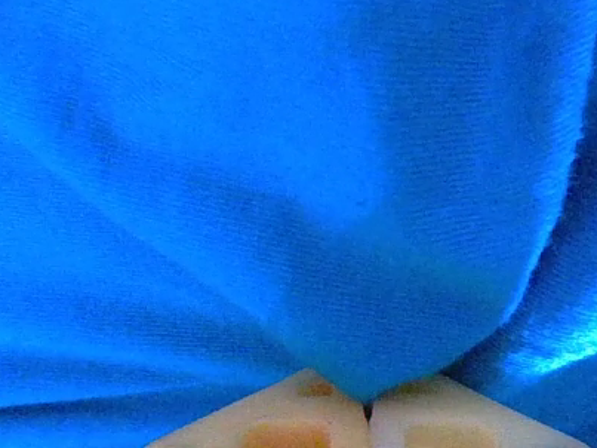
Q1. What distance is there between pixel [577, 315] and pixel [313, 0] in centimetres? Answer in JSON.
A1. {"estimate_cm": 5.4}

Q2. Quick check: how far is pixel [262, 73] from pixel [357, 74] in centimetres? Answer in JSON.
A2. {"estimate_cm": 1.2}

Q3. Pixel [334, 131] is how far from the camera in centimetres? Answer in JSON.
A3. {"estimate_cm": 7.6}

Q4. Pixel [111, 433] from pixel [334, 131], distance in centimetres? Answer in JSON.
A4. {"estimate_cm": 6.4}

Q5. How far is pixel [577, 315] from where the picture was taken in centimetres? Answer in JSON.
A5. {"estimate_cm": 7.5}

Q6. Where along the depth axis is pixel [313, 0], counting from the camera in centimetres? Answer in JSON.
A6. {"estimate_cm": 7.1}

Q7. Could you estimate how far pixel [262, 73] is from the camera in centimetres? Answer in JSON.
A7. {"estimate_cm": 7.6}

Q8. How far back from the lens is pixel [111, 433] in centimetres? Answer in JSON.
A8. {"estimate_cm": 10.2}

